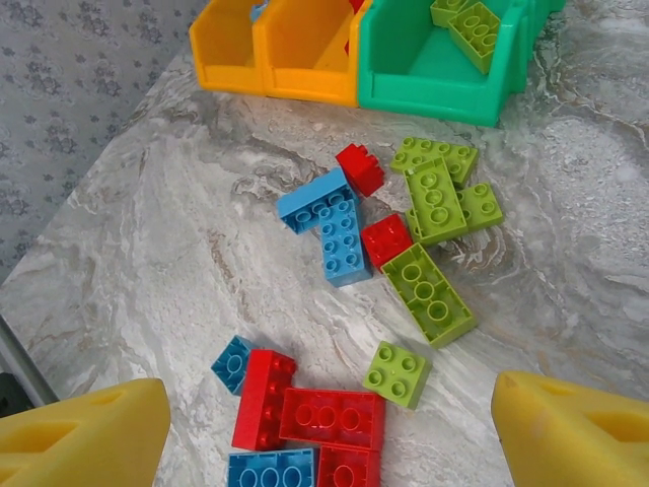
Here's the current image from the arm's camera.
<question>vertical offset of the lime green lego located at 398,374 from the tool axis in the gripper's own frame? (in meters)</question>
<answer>Move the gripper 0.105 meters down.</answer>
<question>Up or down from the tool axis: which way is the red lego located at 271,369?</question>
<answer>Shift down.</answer>
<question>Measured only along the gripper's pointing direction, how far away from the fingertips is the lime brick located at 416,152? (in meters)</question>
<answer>I'd say 0.256 meters.</answer>
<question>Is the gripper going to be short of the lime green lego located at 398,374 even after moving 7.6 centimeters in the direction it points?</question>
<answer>yes</answer>
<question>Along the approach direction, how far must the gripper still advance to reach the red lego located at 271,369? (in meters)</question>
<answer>I'd say 0.139 meters.</answer>
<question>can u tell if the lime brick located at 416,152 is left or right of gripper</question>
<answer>Right, that's it.</answer>
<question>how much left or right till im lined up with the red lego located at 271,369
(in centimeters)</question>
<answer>From here, 3.8 centimeters to the left.</answer>
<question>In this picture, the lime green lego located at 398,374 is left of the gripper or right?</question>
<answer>Right, judging by the image.</answer>
